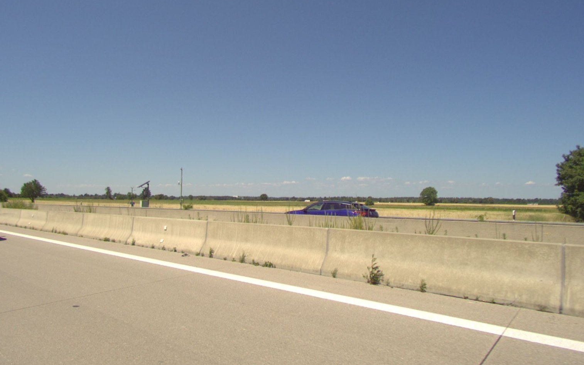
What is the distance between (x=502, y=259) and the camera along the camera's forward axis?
5.49 metres

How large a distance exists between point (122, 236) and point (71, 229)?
367 centimetres

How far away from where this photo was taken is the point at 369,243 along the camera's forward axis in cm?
669

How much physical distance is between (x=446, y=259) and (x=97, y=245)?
9698mm

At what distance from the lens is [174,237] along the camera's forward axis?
9.99m

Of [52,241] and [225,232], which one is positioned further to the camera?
[52,241]

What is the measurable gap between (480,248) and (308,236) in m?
2.98

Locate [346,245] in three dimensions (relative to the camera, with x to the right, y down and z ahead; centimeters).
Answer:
(96, 109, 691)

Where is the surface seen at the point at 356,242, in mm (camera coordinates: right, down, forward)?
(1124, 1025, 6847)

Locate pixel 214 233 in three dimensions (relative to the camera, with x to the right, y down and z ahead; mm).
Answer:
(-1863, 1191, 9101)

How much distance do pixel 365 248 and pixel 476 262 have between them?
1.69 m

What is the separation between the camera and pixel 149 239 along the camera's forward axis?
35.0 feet

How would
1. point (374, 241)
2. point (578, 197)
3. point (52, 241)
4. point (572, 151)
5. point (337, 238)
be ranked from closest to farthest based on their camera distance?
1. point (374, 241)
2. point (337, 238)
3. point (52, 241)
4. point (578, 197)
5. point (572, 151)

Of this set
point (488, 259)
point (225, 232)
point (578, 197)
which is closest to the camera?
point (488, 259)

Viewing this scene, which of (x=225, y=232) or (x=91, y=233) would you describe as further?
(x=91, y=233)

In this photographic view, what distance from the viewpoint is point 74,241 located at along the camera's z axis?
1213 cm

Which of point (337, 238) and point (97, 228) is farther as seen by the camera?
point (97, 228)

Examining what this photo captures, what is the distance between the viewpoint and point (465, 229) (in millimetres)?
7884

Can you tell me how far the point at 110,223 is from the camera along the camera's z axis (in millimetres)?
12237

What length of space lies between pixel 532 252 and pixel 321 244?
329cm

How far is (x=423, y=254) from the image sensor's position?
6.14 meters

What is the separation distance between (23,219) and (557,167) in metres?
34.2

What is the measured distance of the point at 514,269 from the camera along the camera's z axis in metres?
5.39
